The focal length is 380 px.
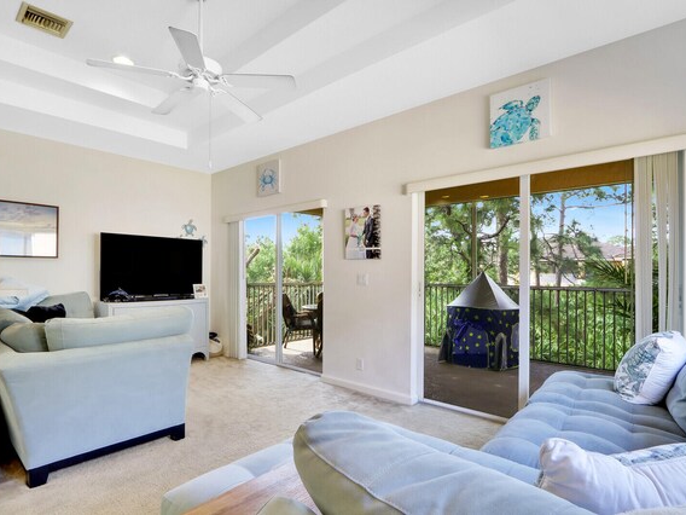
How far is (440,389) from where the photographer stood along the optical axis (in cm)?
348

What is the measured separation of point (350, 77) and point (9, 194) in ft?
12.3

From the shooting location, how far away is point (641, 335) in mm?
2390

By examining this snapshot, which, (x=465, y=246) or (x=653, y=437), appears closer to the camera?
(x=653, y=437)

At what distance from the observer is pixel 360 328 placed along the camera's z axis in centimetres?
381

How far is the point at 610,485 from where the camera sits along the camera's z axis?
699 millimetres

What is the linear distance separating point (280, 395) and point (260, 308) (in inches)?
76.1

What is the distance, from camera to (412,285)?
11.2 feet

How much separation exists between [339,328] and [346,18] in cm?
275

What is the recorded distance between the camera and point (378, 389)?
3618mm

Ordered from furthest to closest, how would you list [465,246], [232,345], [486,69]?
1. [232,345]
2. [465,246]
3. [486,69]

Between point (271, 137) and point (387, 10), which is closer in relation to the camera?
point (387, 10)

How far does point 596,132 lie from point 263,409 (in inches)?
128

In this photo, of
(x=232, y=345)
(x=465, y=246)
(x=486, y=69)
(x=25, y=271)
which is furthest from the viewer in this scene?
(x=232, y=345)

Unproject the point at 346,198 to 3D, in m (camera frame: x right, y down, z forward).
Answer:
(0.03, -0.61, 3.95)

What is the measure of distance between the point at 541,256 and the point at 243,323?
3.81 meters

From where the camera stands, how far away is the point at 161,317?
251cm

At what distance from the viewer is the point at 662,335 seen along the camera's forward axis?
198cm

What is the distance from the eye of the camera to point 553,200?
9.30 feet

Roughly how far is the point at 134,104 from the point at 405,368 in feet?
12.2

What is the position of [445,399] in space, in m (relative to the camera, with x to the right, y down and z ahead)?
(0.89, 1.24, 3.35)

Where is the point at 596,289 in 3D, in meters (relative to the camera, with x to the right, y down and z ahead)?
(1.75, 0.22, 2.68)

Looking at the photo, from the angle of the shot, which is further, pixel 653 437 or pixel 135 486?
pixel 135 486
